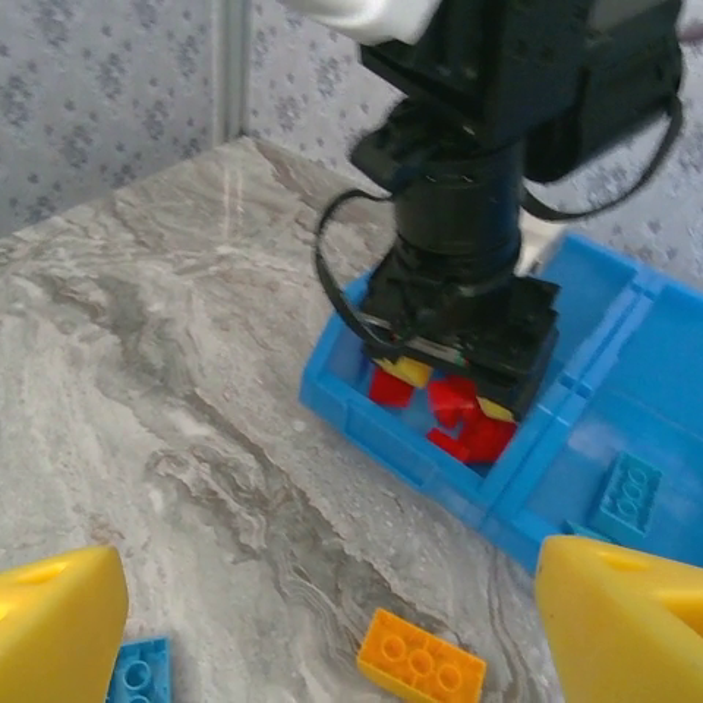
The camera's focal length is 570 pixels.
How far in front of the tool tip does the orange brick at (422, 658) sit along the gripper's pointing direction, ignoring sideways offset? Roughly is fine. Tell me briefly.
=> I'd say 14 centimetres.
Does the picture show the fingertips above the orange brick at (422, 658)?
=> Yes.
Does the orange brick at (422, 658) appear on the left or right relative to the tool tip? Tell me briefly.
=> Confirmed: right.
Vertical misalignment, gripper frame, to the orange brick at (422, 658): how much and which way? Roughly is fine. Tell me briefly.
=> 21 centimetres down relative to the gripper axis.
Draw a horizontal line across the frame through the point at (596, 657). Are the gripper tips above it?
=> Yes.
